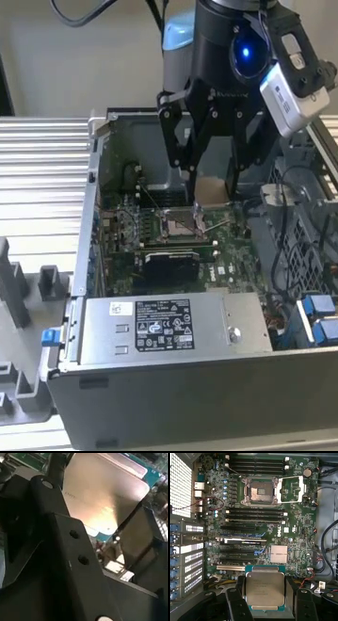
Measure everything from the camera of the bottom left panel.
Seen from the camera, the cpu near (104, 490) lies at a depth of 14.2 centimeters.
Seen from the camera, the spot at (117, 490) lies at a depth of 14.2 centimeters.
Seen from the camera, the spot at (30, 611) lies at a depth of 7.1 centimeters.
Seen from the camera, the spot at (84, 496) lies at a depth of 14.5 centimeters.
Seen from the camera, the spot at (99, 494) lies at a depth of 14.4 centimeters.
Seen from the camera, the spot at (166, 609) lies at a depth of 8.7 centimeters.
